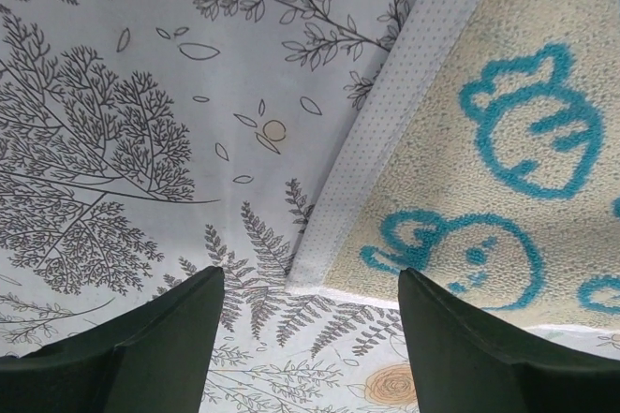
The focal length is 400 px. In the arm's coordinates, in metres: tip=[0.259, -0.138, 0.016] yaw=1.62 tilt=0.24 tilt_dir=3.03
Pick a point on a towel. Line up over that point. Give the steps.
Towel: pixel (535, 196)
Spot straight below the gripper: (309, 255)
Gap right in the image: about 0.083 m
Gap up in the image: about 0.025 m
Image right, in the arm's axes = (cos(yaw), sin(yaw)) = (cos(1.62), sin(1.62)) = (-0.049, 0.999)
Image up, in the arm's axes = (-sin(yaw), cos(yaw)) = (-0.999, -0.049)
Move = gap right * image right + gap up * image up = 0.083 * (-0.049, 0.999) + 0.025 * (-0.999, -0.049) = (-0.029, 0.082) m
Goal = tip + move = (0.259, -0.138) + (-0.029, 0.082) = (0.230, -0.056) m
Length of the move = sqrt((-0.029)^2 + 0.082^2) = 0.087 m
Lined up before moving (within 0.02 m)? 0.087 >= 0.02, so no
